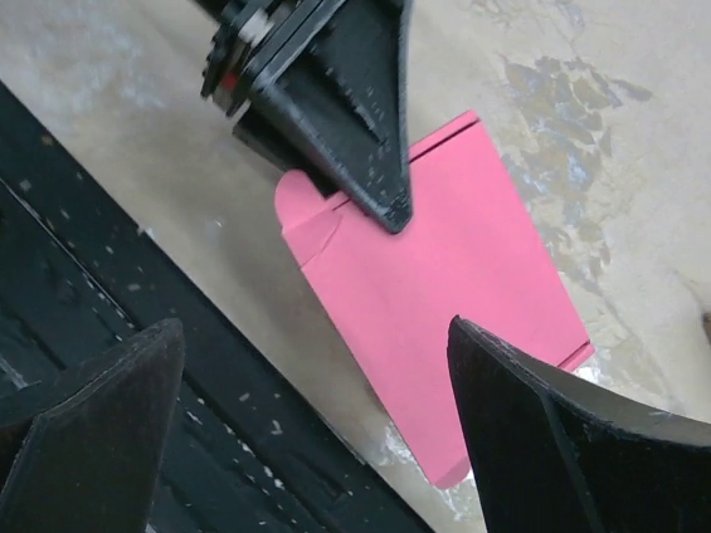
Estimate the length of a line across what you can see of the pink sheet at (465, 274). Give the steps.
Real span ≈ 9.9 cm
Opposite edges: (346, 342), (537, 235)
Span in pixels = √((537 - 346)² + (342 - 235)²) = 219 px
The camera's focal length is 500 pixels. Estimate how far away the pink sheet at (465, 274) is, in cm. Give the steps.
Depth = focal length · real span / span in pixels = 500 · 9.9 / 219 = 22.6 cm
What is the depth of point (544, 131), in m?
0.345
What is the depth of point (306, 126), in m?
0.176
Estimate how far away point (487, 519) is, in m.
0.117
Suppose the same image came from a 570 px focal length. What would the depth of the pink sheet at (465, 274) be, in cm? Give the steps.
Depth = focal length · real span / span in pixels = 570 · 9.9 / 219 = 25.8 cm
